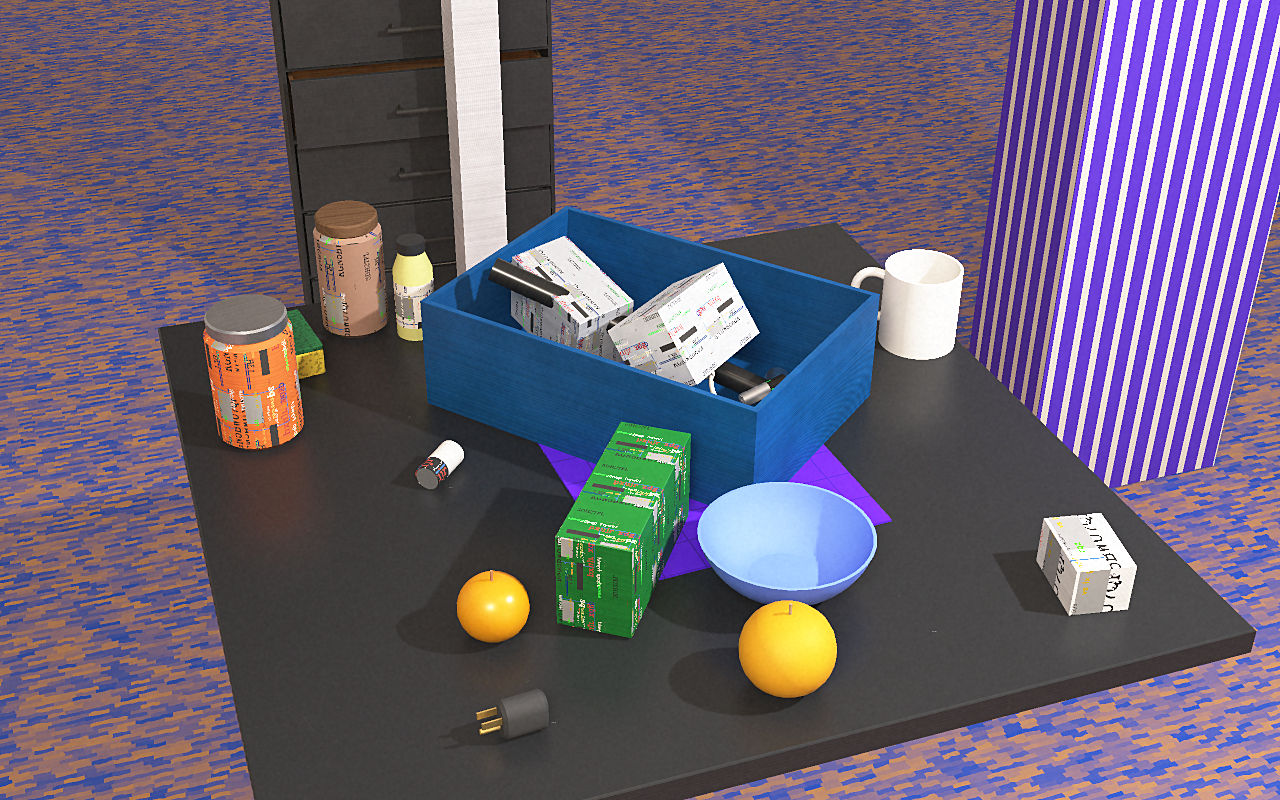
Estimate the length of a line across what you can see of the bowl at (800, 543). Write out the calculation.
True span: about 15.4 cm
Endpoints: (699, 541), (876, 545)
Span in the image = sqrt((876 - 699)^2 + (545 - 541)^2) = 177 px
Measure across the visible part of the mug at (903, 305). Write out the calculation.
True span: about 11.9 cm
Endpoints: (897, 354), (911, 250)
Span in the image = sqrt((911 - 897)^2 + (354 - 250)^2) = 105 px
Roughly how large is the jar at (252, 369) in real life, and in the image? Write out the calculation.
True span: about 15.2 cm
Endpoints: (243, 295), (262, 449)
Span in the image = sqrt((262 - 243)^2 + (449 - 295)^2) = 155 px
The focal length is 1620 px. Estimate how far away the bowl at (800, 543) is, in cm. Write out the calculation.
Depth = focal length * true span / span in the image = 1620 * 15.4 / 177 = 140.9 cm
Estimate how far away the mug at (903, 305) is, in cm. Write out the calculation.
Depth = focal length * true span / span in the image = 1620 * 11.9 / 105 = 183.6 cm
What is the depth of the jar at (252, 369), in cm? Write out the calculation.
Depth = focal length * true span / span in the image = 1620 * 15.2 / 155 = 158.9 cm
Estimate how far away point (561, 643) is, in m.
1.36
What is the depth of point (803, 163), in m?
4.10
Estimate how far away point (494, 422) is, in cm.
163.3
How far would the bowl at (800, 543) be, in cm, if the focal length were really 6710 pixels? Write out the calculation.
Depth = focal length * true span / span in the image = 6710 * 15.4 / 177 = 583.8 cm
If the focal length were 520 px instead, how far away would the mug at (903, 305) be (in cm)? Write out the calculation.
Depth = focal length * true span / span in the image = 520 * 11.9 / 105 = 58.9 cm
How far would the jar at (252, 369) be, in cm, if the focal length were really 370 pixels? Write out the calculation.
Depth = focal length * true span / span in the image = 370 * 15.2 / 155 = 36.3 cm
